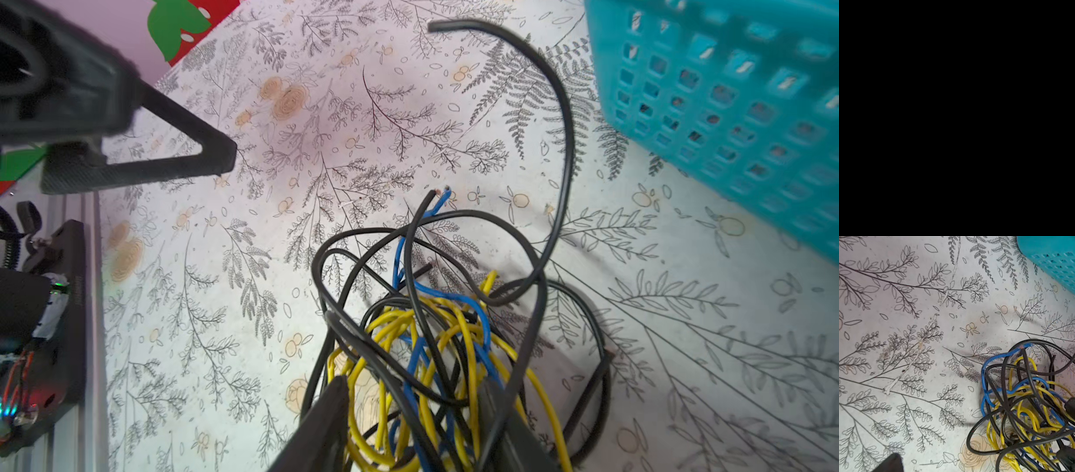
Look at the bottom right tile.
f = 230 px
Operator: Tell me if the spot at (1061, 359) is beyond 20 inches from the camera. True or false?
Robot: false
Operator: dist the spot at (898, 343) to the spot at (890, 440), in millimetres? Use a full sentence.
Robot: distance from the spot at (898, 343) to the spot at (890, 440) is roughly 62 millimetres
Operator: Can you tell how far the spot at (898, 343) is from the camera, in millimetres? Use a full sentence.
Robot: Looking through the camera, the spot at (898, 343) is about 174 millimetres away.
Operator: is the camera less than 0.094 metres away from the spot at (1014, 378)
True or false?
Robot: false
